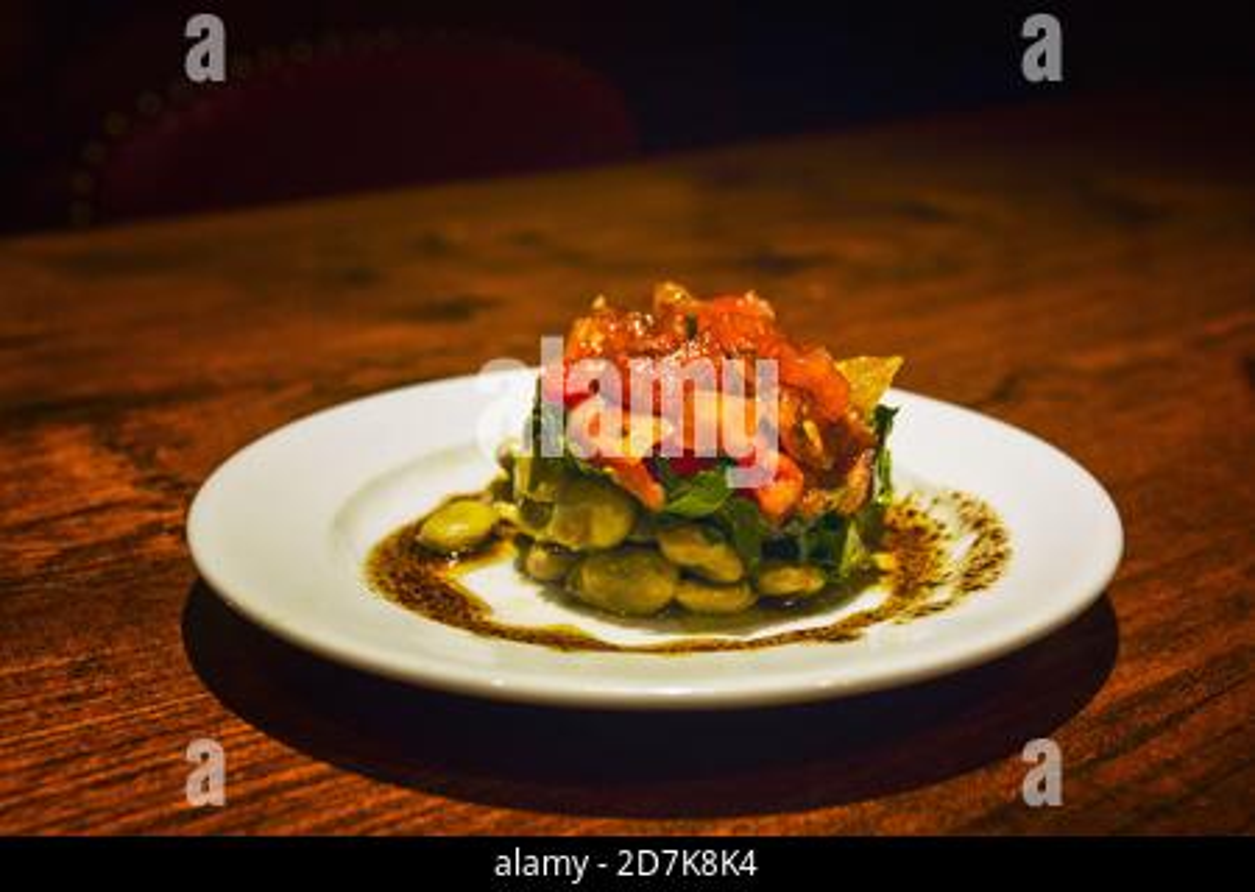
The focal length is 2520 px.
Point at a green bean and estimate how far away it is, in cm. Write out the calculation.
Location: (626, 581)
Edge pixels: (567, 581), (676, 581)
Size in the image = 676 - 567 = 109 px
True size ≈ 2.8 cm
Distance from the camera = focal length · true size / size in the image = 2520 · 2.8 / 109 = 64.7 cm
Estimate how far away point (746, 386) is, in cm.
64.5
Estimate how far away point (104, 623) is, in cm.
66.1
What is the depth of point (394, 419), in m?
0.770
